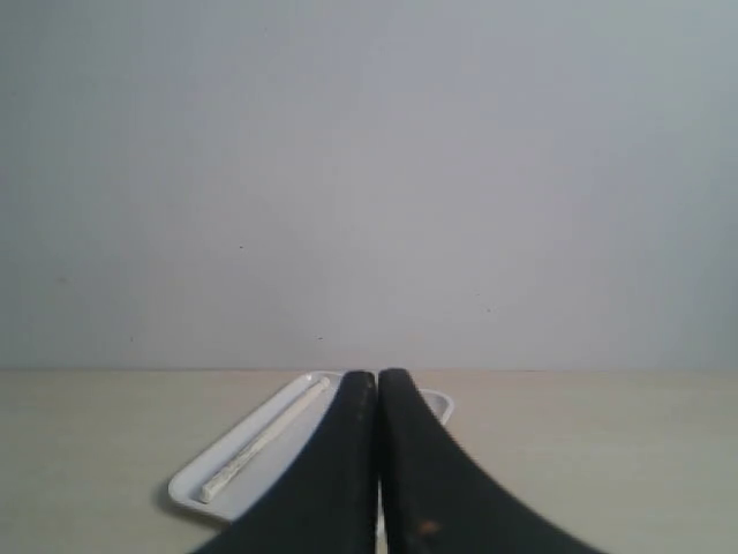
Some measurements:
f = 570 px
Q1. Find the distance between point (543, 216) and the camera.
A1. In this image, the depth of point (543, 216) is roughly 65.0 centimetres.

Q2. In this photo, does point (430, 376) lie less than 40 centimetres from the point the shot was taken from? Return a boolean.
A2. False

Q3. Under 28 centimetres from the camera, point (562, 66)? Return a boolean.
A3. False

Q4. Is point (213, 334) set back farther from the camera than point (59, 507)? Return a boolean.
A4. True

Q5. I'd like to know the distance between point (213, 334) and point (321, 232).
A5. As the crow flies, point (213, 334) to point (321, 232) is 19.8 centimetres.

Q6. How far do you reckon point (59, 507) is from point (562, 66)?
A6. In the real scene, point (59, 507) and point (562, 66) are separated by 63.5 centimetres, point to point.

Q7. Does point (321, 232) lie beyond 100 centimetres of the camera? Return a boolean.
A7. False

